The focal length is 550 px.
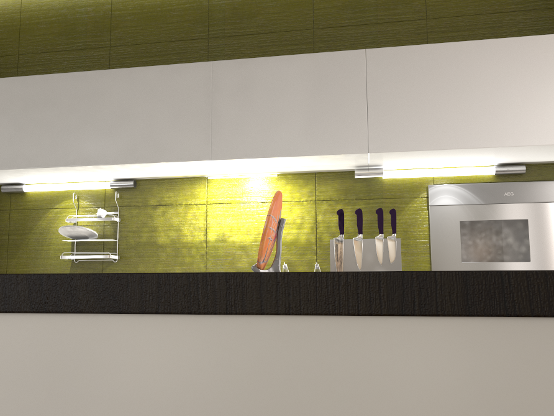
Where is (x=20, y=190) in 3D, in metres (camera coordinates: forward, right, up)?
(2.75, -1.29, 0.09)

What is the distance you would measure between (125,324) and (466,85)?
6.02ft

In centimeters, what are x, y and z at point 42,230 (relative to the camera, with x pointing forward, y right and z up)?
(274, -118, -11)

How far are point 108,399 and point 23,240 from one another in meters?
2.30

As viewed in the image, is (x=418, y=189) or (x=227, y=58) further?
(x=227, y=58)

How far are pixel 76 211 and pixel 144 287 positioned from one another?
2167mm

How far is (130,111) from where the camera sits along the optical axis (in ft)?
7.81

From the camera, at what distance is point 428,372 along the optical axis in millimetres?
647

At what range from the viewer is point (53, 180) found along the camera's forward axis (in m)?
2.69

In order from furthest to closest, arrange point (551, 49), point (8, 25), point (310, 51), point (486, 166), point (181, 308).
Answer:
point (8, 25) → point (310, 51) → point (486, 166) → point (551, 49) → point (181, 308)

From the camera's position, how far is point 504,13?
251 centimetres

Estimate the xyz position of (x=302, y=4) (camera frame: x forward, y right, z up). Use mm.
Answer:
(2676, 121, 980)

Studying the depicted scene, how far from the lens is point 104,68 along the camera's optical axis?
280 centimetres

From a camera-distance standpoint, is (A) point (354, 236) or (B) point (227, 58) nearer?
(A) point (354, 236)

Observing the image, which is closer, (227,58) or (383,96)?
(383,96)

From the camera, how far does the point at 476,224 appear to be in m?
2.40

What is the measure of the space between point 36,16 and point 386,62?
1.90 m

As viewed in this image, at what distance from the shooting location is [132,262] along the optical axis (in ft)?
8.65

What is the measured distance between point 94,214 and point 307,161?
44.2 inches

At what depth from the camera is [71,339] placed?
72 cm

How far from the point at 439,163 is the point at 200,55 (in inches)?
49.6

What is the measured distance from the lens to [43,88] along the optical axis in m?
2.46

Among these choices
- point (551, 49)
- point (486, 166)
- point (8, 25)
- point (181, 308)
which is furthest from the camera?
point (8, 25)
